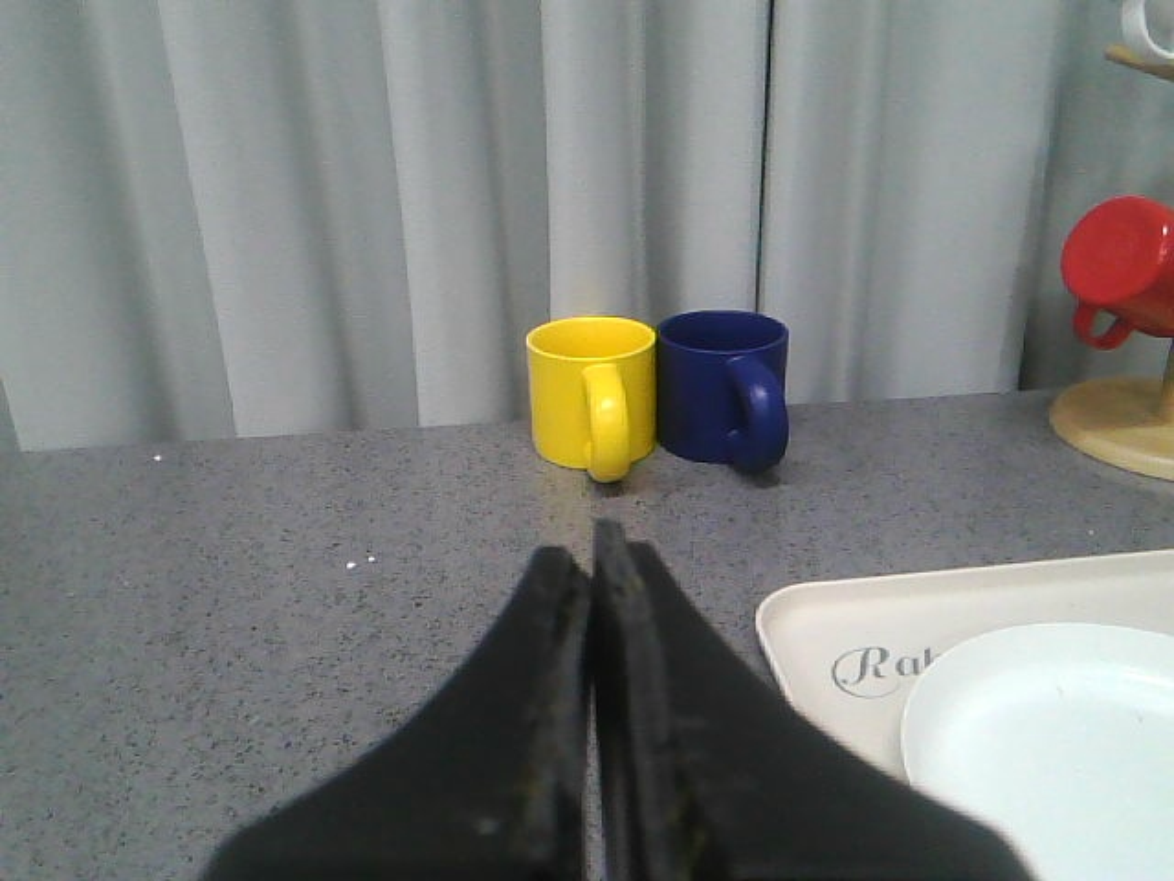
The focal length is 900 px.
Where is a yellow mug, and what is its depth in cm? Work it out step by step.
Pixel: (593, 362)
Endpoints: (531, 399), (653, 399)
Span in pixels = 653 - 531 = 122 px
Real span ≈ 8.3 cm
Distance from the camera = focal length · real span / span in pixels = 900 · 8.3 / 122 = 61.2 cm
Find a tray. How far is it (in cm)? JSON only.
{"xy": [846, 643], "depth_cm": 42.8}
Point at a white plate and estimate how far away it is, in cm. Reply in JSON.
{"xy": [1037, 729], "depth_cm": 37.2}
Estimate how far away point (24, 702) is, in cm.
41.5
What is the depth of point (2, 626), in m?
0.468
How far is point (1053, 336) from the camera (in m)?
0.695
